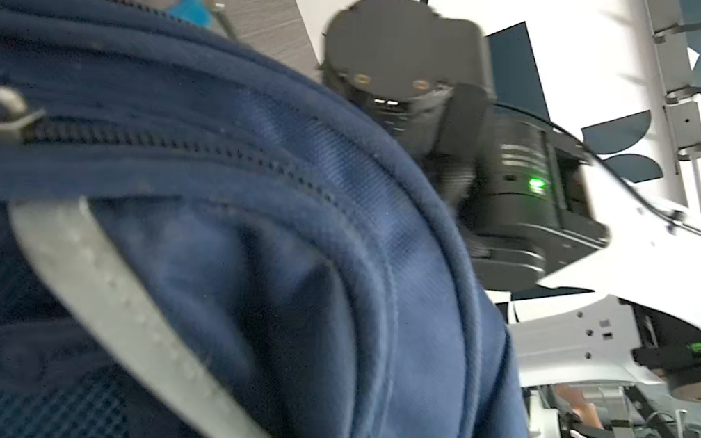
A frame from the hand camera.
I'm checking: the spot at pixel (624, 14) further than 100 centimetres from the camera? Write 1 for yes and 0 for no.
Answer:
0
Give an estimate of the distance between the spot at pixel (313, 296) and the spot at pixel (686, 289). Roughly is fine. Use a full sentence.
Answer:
Measured in 3D, the distance from the spot at pixel (313, 296) to the spot at pixel (686, 289) is 28 centimetres.
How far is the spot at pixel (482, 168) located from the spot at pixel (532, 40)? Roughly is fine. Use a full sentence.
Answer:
The distance from the spot at pixel (482, 168) to the spot at pixel (532, 40) is 54 centimetres.
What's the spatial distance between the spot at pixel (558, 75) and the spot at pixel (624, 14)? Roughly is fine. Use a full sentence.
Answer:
The vector from the spot at pixel (558, 75) to the spot at pixel (624, 14) has a length of 10 centimetres.
